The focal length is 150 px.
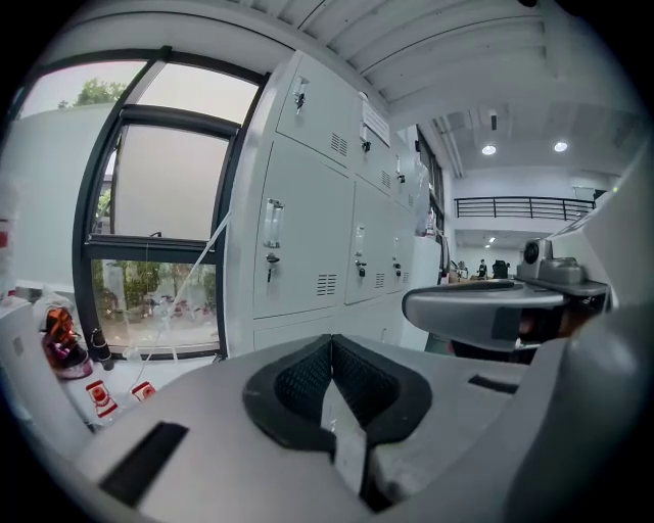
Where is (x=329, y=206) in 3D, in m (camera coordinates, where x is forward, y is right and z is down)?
(0.426, 0.005, -0.152)

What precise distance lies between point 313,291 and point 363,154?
0.52m

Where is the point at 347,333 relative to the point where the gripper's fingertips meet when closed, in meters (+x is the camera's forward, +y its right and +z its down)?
(0.415, 0.065, 0.213)

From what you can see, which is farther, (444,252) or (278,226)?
(444,252)

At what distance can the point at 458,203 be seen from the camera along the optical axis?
492.3 cm

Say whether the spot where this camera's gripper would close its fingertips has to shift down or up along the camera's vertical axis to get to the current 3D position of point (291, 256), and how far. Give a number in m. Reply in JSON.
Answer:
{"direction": "up", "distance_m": 0.061}

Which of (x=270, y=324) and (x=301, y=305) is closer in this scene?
(x=270, y=324)

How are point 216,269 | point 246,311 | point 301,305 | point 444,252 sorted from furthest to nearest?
point 444,252
point 216,269
point 301,305
point 246,311

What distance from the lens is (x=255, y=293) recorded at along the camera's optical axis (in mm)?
315

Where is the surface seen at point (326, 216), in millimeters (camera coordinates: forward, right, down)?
(423, -3, -123)

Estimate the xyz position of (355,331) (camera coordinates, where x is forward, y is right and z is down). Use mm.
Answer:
(552, 104, 273)

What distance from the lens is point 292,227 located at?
36.0 cm

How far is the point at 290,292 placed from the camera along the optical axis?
0.37 metres

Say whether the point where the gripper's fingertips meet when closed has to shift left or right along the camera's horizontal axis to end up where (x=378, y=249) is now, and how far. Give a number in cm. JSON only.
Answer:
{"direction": "right", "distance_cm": 19.7}

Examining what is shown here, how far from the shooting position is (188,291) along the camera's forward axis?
30.37 inches

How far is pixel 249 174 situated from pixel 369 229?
1.390 ft

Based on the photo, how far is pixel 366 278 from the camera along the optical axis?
0.57 metres

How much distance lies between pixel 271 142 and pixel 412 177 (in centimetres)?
87.6

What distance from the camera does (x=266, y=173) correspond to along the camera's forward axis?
1.002 ft

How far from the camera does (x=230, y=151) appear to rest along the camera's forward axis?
2.545 ft

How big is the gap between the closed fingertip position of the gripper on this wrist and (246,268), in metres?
0.26

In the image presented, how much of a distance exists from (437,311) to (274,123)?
1.542 feet

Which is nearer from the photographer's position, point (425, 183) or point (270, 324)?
point (270, 324)

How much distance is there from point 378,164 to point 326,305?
59.5 cm

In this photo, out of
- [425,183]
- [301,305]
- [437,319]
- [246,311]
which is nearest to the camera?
[437,319]

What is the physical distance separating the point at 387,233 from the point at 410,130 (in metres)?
2.60

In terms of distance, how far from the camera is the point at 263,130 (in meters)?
0.28
